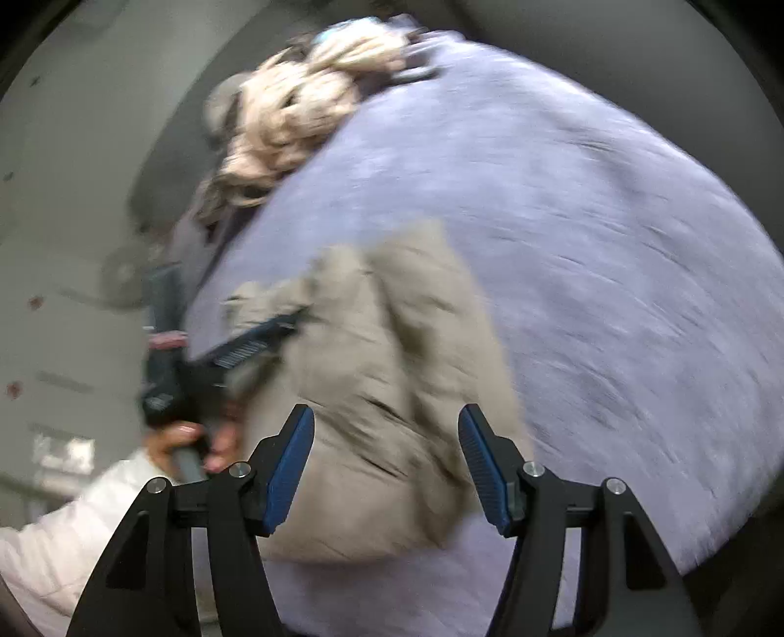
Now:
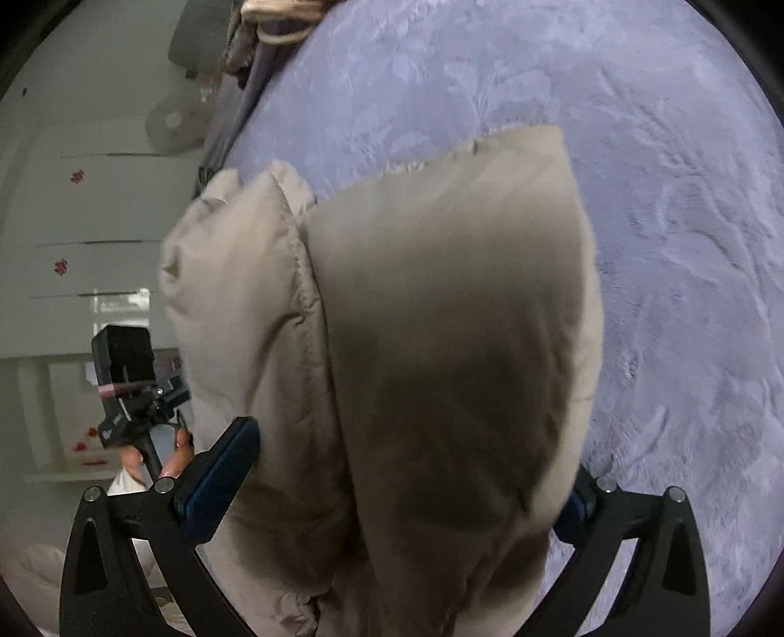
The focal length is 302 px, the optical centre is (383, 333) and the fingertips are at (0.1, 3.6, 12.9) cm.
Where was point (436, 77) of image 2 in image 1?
[374, 225]
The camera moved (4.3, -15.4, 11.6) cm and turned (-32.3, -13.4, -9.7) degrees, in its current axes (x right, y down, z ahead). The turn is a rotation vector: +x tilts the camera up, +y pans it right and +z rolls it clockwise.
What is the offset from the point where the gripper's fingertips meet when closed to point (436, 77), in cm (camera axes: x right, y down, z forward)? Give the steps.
Same point in image 1: (374, 225)
Lens distortion: too large to triangulate
Depth: about 13.9 cm
Right of the camera: about 3.5 cm
Down from the camera: about -16.4 cm
Offset = (right, down, depth) - fingertips = (3.5, -16.4, 13.9) - (0.1, 3.6, 12.9) = (3.4, -20.0, 1.0) cm
Would the fingertips close on that exact spot? no
